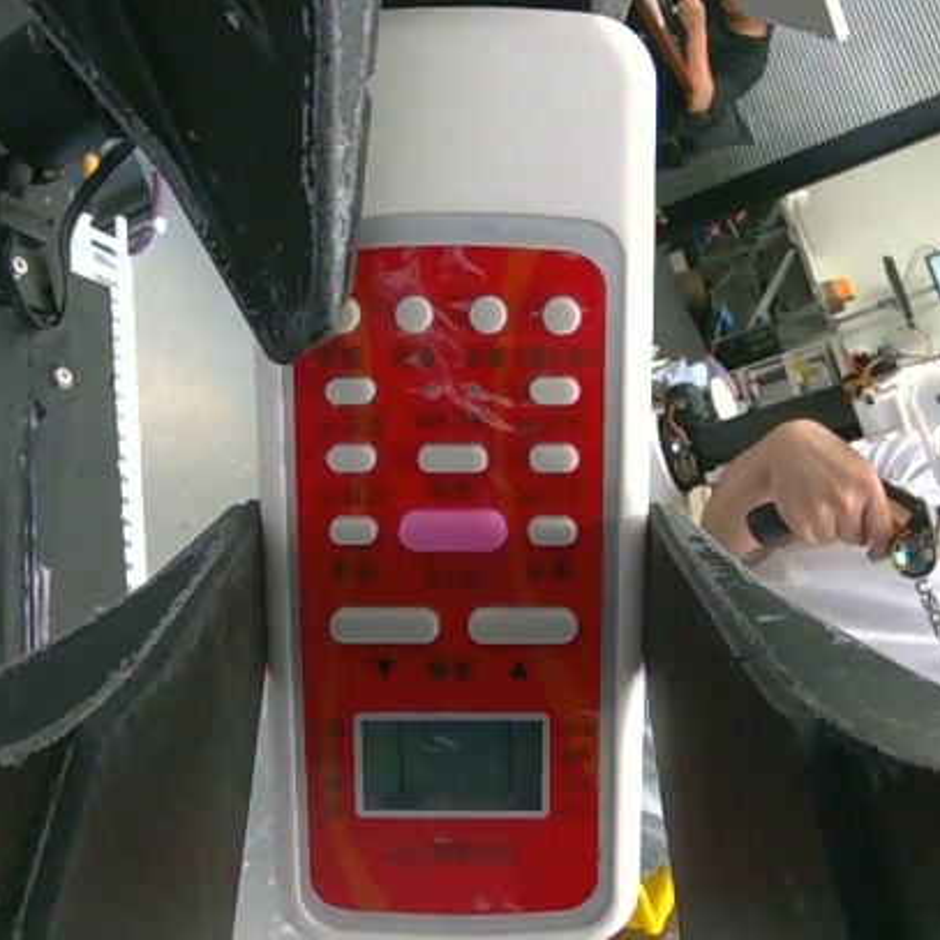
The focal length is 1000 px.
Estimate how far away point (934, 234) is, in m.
4.195
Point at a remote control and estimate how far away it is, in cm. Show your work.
Position in the image: (456, 426)
Edge pixels: (265, 471), (648, 475)
Apparent span = √((648 - 265)² + (475 - 471)²) = 383 px
Real span ≈ 5.0 cm
Distance = focal length × real span / apparent span = 1000 × 5.0 / 383 = 13.1 cm
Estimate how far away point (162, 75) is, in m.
0.118
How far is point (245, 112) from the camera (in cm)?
11.3
